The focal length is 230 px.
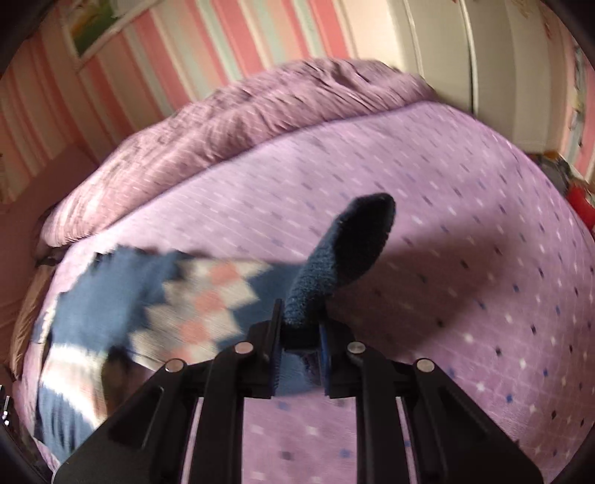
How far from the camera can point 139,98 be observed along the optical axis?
1049mm

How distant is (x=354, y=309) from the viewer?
219 mm

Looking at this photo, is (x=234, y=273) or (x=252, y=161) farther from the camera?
(x=252, y=161)

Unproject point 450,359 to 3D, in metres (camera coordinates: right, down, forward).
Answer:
(0.137, 0.103, 0.153)

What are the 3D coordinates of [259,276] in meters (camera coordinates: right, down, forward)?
(-0.046, 0.039, 0.274)

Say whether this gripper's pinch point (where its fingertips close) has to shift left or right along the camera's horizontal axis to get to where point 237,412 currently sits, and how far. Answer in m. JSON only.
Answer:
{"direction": "left", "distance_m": 0.017}

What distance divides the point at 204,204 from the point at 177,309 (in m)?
0.257

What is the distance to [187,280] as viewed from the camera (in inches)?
12.03

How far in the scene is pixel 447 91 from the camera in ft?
2.181

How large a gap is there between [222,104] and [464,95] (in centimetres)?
101.7

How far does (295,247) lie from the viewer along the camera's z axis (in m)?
0.297

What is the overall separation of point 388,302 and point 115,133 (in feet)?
6.466

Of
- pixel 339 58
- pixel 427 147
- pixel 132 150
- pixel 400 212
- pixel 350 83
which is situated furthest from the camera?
pixel 339 58

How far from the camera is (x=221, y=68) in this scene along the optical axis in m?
1.037

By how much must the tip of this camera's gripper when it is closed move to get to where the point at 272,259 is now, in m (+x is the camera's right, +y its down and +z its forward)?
(-0.034, -0.018, 0.168)

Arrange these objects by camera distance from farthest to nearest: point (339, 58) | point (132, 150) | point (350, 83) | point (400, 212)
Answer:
point (339, 58) → point (132, 150) → point (350, 83) → point (400, 212)

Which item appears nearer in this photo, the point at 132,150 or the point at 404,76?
the point at 404,76

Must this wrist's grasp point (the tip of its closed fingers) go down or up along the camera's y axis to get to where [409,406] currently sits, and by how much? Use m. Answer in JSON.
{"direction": "down", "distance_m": 0.018}

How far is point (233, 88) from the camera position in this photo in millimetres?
646

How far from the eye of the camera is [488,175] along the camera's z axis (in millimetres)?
262

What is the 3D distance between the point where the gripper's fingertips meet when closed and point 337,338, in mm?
46

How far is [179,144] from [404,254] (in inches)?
25.46

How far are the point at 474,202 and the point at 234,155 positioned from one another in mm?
551

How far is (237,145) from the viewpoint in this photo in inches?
21.63

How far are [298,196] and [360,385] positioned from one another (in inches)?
12.99

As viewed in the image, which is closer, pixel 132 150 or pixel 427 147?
pixel 427 147

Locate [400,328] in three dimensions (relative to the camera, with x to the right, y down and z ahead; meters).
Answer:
(0.096, 0.079, 0.190)
